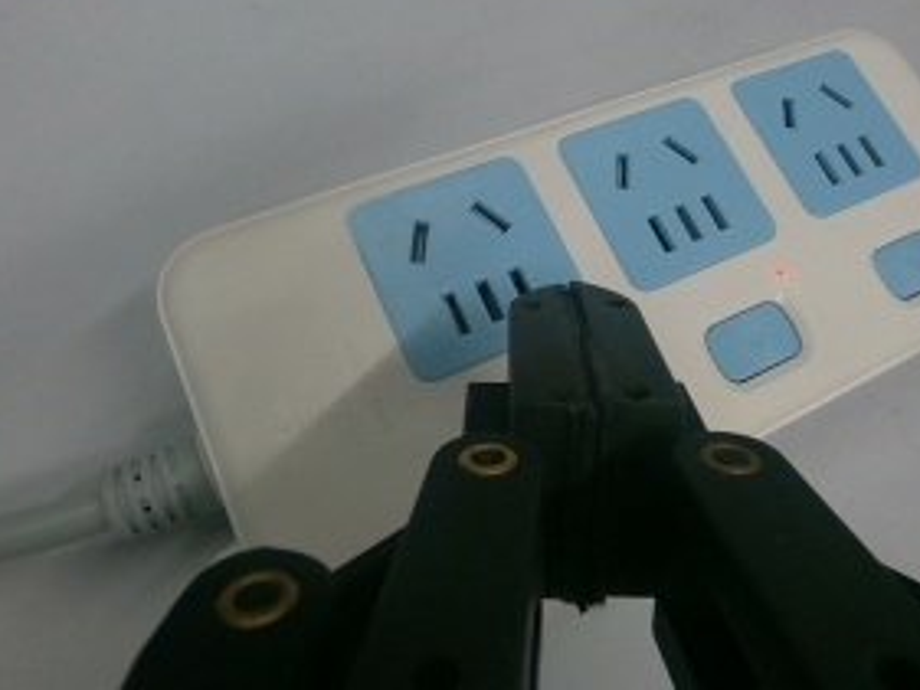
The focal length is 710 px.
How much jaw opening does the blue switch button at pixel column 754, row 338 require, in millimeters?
Approximately 11 mm.
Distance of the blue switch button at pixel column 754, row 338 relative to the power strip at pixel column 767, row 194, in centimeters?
Approximately 3.1 cm.
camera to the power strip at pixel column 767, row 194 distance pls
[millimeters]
Approximately 141 mm.
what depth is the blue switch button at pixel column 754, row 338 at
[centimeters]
Approximately 13.0 cm.
